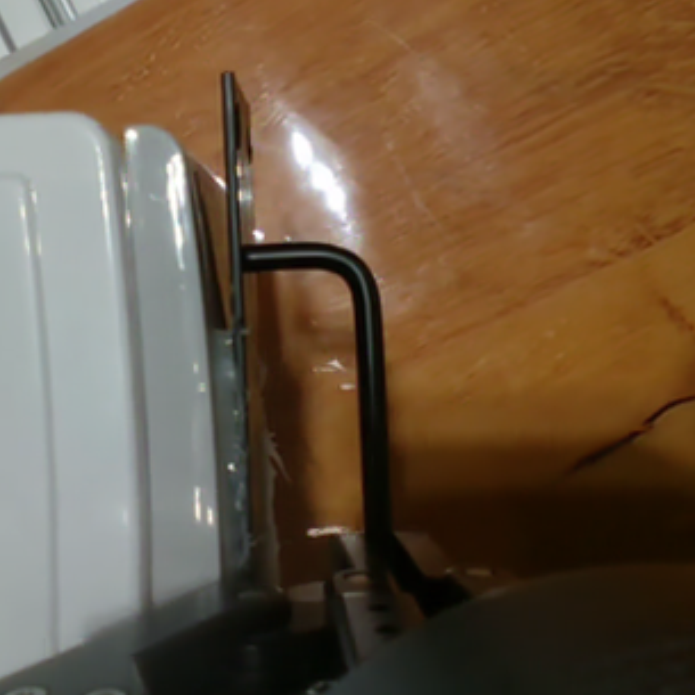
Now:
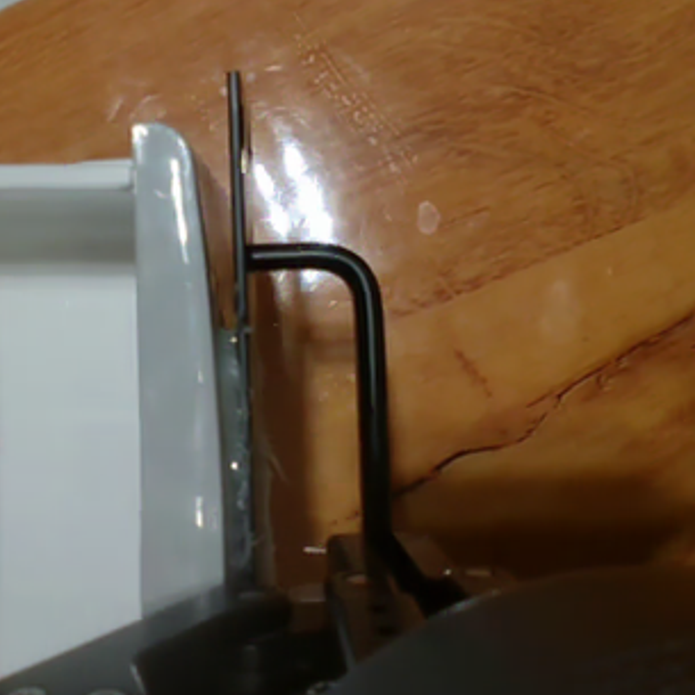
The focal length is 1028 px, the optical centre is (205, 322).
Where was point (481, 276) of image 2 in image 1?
[680, 219]
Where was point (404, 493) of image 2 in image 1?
[613, 449]
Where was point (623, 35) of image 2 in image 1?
out of view
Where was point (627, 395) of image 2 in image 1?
out of view
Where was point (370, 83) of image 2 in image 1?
[546, 30]
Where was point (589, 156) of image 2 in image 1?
out of view
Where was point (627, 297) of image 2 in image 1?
out of view
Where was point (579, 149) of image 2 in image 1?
out of view
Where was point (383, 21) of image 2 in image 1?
out of view
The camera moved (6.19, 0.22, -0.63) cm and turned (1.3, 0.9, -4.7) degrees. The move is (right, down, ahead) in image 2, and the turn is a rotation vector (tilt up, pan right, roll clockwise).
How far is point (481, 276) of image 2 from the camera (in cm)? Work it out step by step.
In image 1: (680, 219)
Lens distortion: small
Corrected for the turn = (680, 219) rotated by (-1.3, -0.9, 4.7) degrees = (666, 281)
Shift in x = 666 - 481 = 185 px
Pixels from centre = 666 - 205 = 461 px
Depth = (focal length * move right - pixels from centre * move ahead) / shift = (1028 * 6.19 - 461 * (-0.63)) / 185 = (6363.32 - (-290.43)) / 185 = 6653.75 / 185 = 36.0 cm
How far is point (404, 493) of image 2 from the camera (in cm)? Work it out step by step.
In image 1: (613, 449)
Lens distortion: small
Corrected for the turn = (613, 449) rotated by (-1.3, -0.9, 4.7) degrees = (583, 504)
Shift in x = 583 - 404 = 179 px
Pixels from centre = 583 - 205 = 378 px
Depth = (focal length * move right - pixels from centre * move ahead) / shift = (1028 * 6.19 - 378 * (-0.63)) / 179 = (6363.32 - (-238.14)) / 179 = 6601.46 / 179 = 36.9 cm
